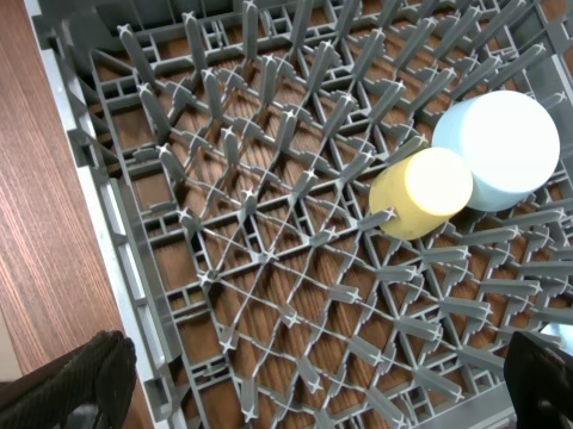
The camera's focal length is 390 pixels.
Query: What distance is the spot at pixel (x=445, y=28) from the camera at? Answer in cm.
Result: about 43.6 centimeters
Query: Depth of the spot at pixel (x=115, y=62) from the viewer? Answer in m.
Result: about 0.397 meters
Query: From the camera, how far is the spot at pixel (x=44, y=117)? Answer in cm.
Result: about 39.2 centimeters
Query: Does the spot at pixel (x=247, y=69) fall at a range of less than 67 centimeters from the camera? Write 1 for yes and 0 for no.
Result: 1
